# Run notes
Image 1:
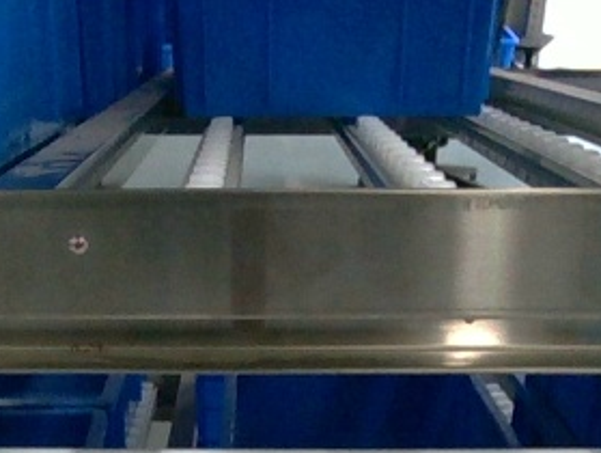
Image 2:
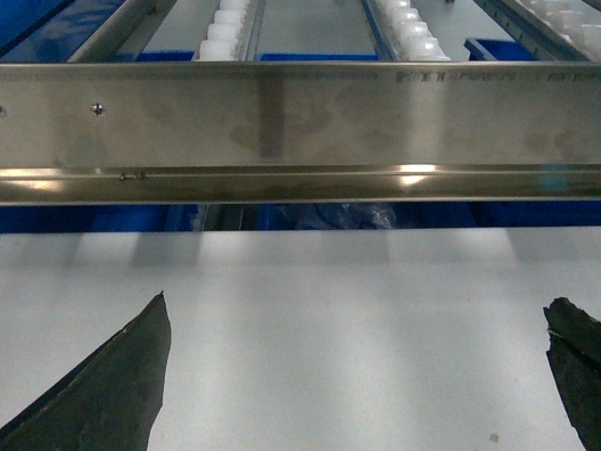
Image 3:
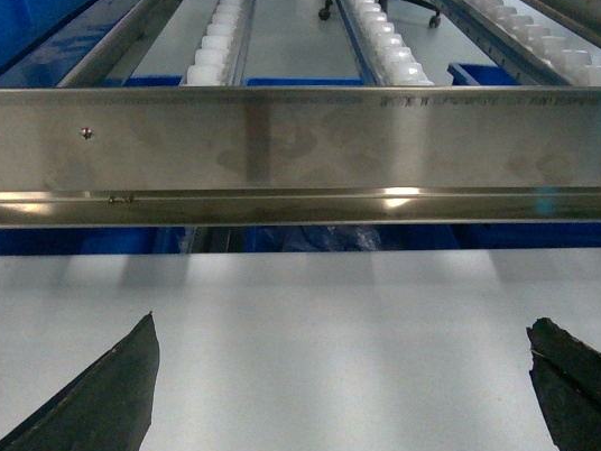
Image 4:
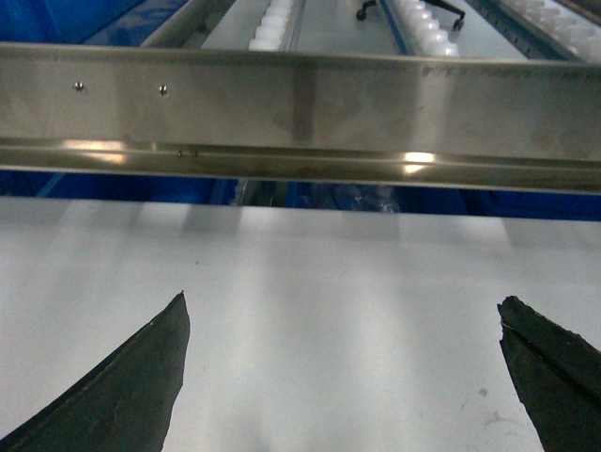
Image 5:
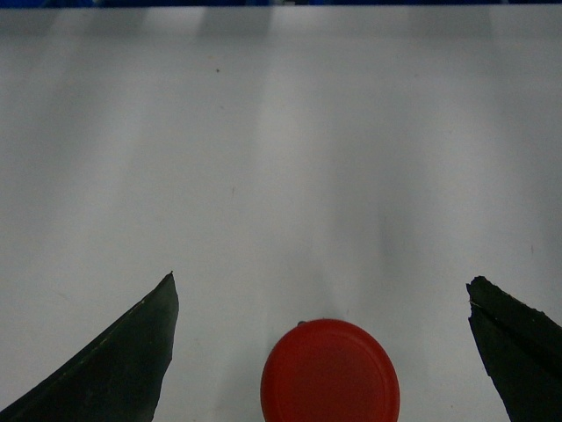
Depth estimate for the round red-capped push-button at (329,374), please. Maybe 0.098m.
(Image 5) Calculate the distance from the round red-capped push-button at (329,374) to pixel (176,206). Close to 0.141m.
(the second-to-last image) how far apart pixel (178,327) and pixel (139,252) Close to 0.286m.
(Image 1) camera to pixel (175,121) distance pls 0.932m.
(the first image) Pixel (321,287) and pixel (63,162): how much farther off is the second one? 0.093m.
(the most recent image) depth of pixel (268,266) Close to 0.186m.
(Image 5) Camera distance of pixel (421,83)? Around 0.232m.
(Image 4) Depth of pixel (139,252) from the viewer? It's roughly 0.352m from the lens.
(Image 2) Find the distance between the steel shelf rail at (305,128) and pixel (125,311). About 0.197m, straight-line.
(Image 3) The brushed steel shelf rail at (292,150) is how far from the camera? 0.267m from the camera.
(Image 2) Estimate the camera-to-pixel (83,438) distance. I'd say 0.075m.
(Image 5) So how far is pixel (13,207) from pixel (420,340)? 0.240m or so.
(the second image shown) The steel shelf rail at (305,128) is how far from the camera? Close to 0.264m.
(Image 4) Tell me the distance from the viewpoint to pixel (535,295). The camera is 0.332m from pixel (535,295).
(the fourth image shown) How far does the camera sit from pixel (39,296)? 0.321m from the camera.
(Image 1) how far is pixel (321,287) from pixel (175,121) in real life They're about 0.542m apart.
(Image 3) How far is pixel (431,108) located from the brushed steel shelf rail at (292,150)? Just about 0.081m.
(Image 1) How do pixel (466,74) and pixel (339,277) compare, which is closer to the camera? Looks like pixel (339,277).
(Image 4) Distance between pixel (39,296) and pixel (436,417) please Straight line: 0.332m.
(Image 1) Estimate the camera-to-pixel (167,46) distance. I'd say 1.090m.
